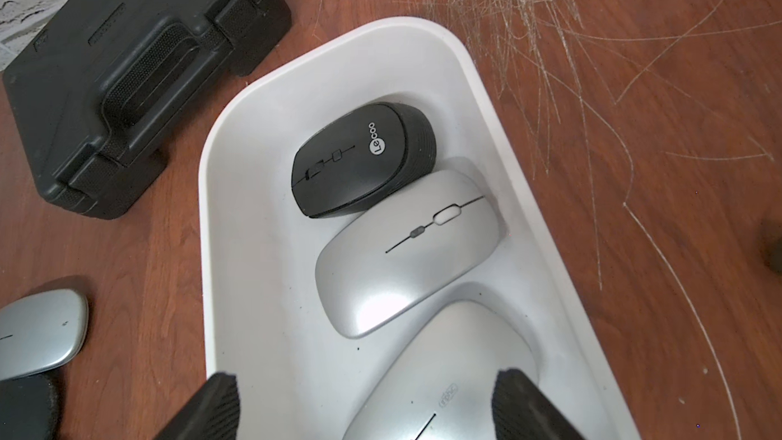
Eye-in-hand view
To be level with the black mouse near [372, 151], the gripper must still advance 14.8 cm.
To be level with the scroll wheel near [451, 212], the gripper must still advance 11.5 cm.
For alignment with the scroll wheel near [451, 212], the direction of travel is right.
